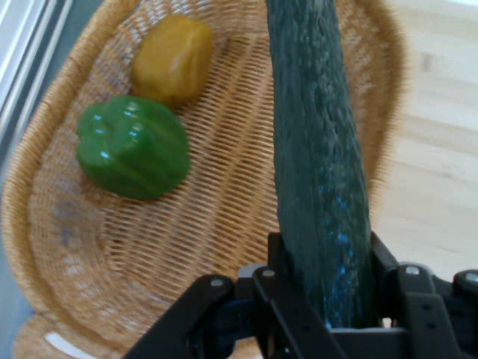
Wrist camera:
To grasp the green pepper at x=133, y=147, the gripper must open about 8.5 cm.
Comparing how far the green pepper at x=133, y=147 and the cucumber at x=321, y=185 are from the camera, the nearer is the cucumber.
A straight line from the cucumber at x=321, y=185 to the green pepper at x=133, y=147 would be 19.6 cm long.
